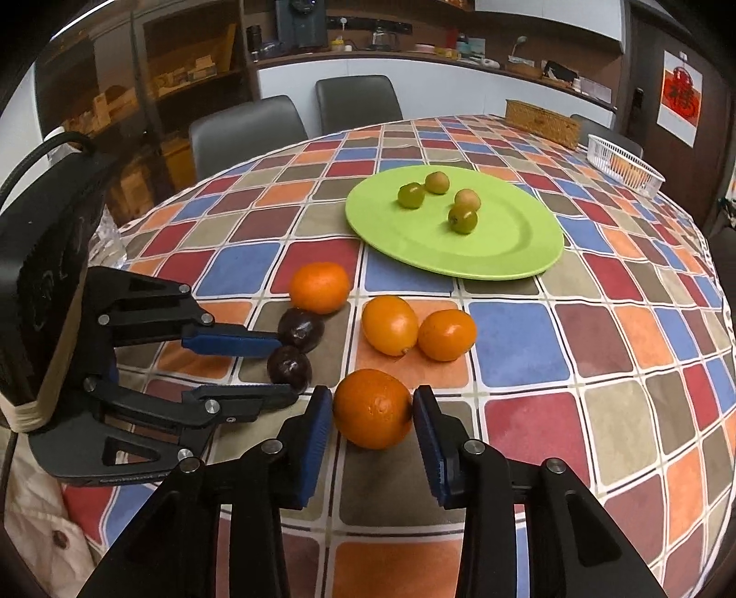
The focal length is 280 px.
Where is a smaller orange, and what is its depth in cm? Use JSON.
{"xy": [448, 333], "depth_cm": 15.2}
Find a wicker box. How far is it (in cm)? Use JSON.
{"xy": [550, 125], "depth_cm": 59.0}
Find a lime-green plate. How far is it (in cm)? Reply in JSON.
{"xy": [514, 239], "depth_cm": 24.1}
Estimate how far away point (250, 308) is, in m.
0.203
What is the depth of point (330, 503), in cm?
11.7
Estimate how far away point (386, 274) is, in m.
0.220
